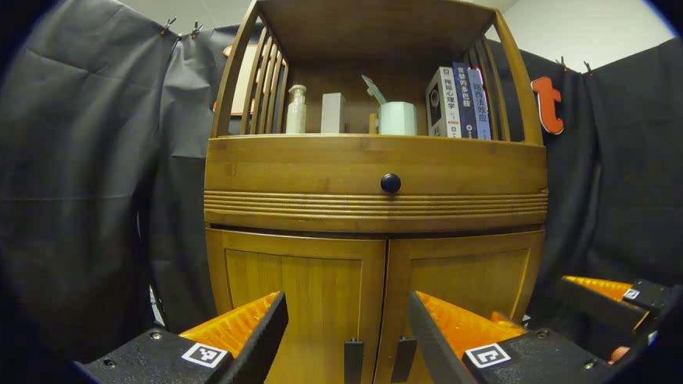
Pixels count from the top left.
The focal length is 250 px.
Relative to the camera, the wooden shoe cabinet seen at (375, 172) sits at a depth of 0.317 m.
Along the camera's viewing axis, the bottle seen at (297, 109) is 0.533 m out.
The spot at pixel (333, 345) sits 0.330 m from the camera.
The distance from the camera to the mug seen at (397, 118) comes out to 0.443 m.
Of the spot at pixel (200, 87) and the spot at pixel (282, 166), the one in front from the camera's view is the spot at pixel (282, 166).
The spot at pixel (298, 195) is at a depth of 0.323 m.
